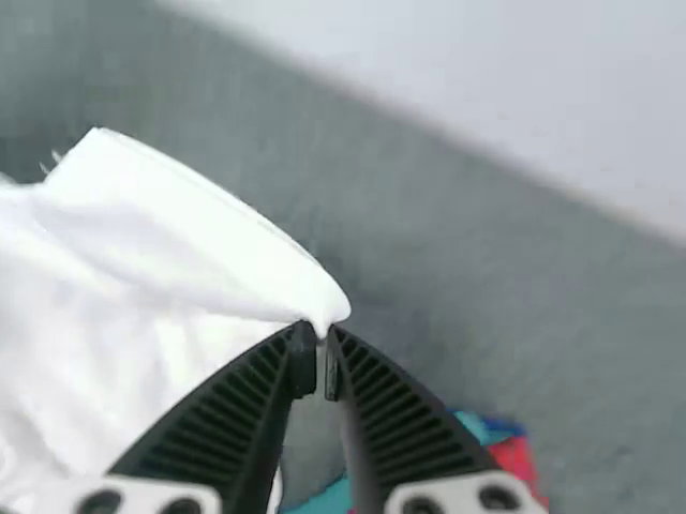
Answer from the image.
[request] Any idea how far pixel [563, 293] is from the pale wall at [516, 74]? (Unit: inches) Tell me briefly.
[reply] About 8.3 inches.
[request] At what distance from the camera does the pale wall at [516, 74] appear? (Unit: inches) Answer in a sentence.
[reply] It's 16.9 inches away.
[request] Depth estimate for pixel [504, 419], please. (Unit: inches) Tell me briefly.
[reply] Roughly 15.8 inches.
